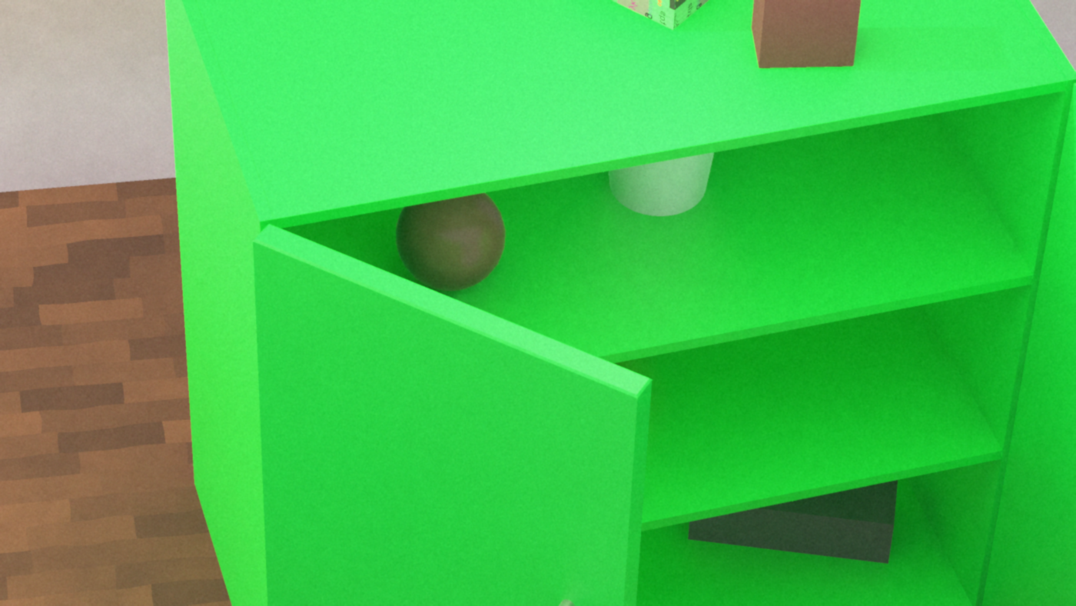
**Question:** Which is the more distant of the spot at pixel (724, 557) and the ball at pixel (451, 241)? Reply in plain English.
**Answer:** It would be the spot at pixel (724, 557).

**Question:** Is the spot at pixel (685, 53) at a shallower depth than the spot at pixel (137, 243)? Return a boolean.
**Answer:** true

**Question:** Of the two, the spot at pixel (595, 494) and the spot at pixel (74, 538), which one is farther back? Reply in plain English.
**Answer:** It's the spot at pixel (74, 538).

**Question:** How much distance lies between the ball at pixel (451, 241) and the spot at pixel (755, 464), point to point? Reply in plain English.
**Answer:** I get 0.25 m.

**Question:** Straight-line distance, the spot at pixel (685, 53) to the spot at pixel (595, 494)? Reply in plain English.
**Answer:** Looks like 0.25 m.

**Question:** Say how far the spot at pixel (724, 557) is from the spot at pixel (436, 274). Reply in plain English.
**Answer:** Best guess: 0.35 m.

